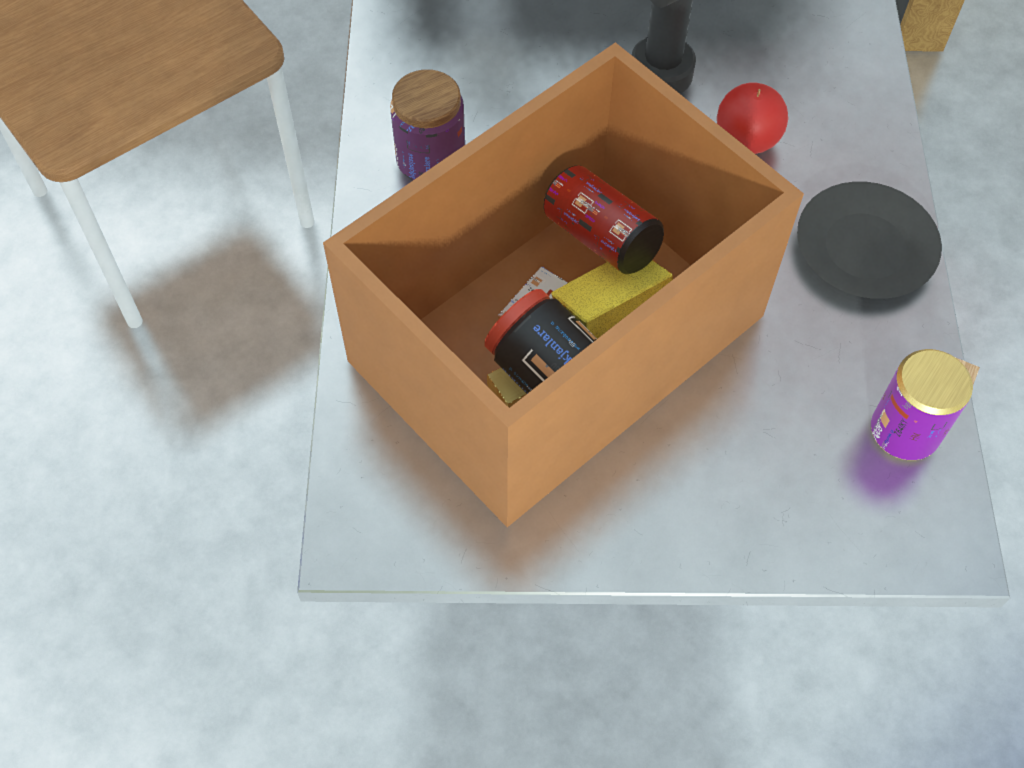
A grasp on the can near (603, 219) requires a jaw opening of about 0.06 meters.
Along the camera's viewing axis, the jar near (426, 120) is 1.41 meters out.
Lengthwise, the can near (603, 219) comes in at around 0.13 meters.
A straight line from the can near (603, 219) to the jar near (426, 120) would be 0.24 meters long.
